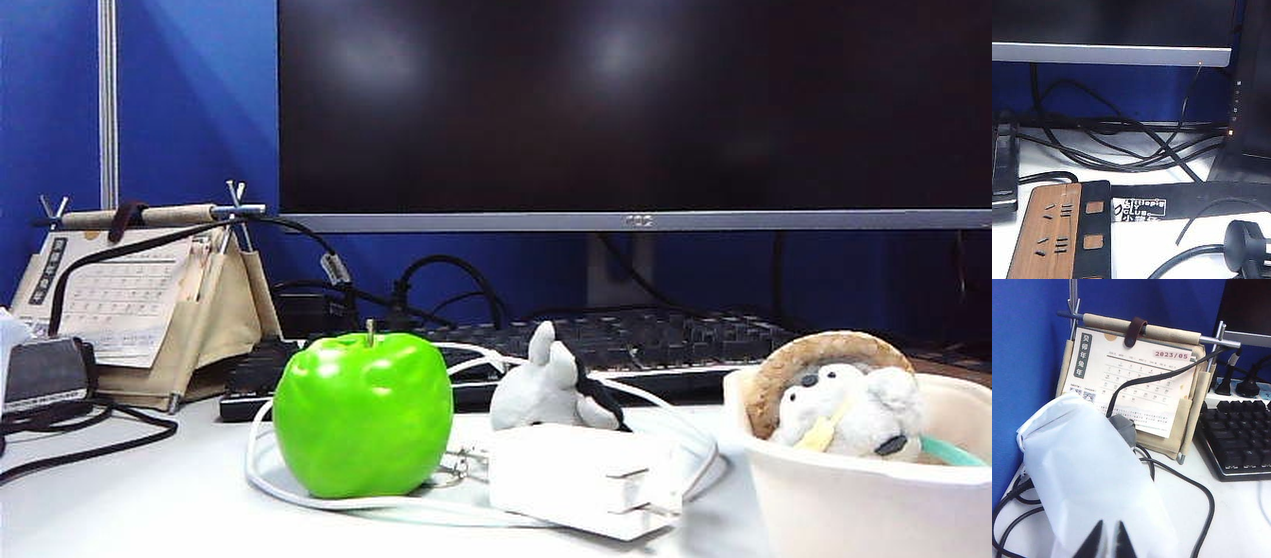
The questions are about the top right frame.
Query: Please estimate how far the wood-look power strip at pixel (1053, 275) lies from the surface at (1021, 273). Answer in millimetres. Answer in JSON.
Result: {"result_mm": 22}
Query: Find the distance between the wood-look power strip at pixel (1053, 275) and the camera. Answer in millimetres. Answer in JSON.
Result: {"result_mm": 276}
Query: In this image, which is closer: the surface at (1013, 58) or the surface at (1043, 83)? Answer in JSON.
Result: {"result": "surface at (1013, 58)"}
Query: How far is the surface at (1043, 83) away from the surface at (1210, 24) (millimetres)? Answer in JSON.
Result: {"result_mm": 243}
